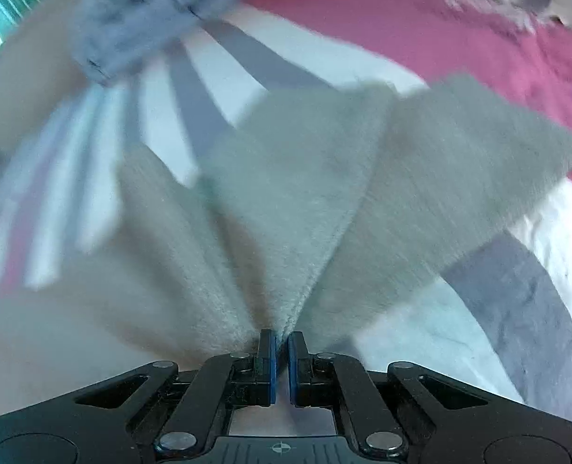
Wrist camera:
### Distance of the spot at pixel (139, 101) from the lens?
53 centimetres

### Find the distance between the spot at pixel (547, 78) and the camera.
23 centimetres

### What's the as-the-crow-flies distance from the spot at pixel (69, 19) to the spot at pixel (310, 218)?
165 centimetres

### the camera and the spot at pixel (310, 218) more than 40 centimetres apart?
Nope

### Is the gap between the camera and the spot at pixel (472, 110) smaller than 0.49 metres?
Yep

